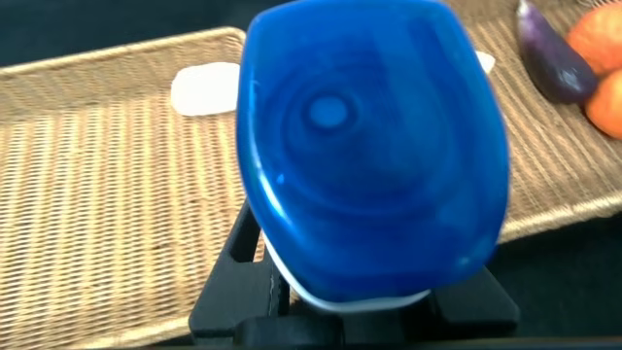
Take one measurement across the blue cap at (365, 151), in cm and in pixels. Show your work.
True size ≈ 5.1 cm
Endpoints: (237, 151), (508, 151)
Size in the image = 508 − 237 = 271 px
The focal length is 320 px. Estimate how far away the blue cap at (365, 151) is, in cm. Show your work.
Depth = focal length × true size ÷ size in the image = 320 × 5.1 ÷ 271 = 6.0 cm
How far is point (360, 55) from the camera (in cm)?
6.3
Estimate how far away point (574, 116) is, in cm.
36.4
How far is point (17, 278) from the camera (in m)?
0.306
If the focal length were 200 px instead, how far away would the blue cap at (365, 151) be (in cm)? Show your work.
Depth = focal length × true size ÷ size in the image = 200 × 5.1 ÷ 271 = 3.8 cm
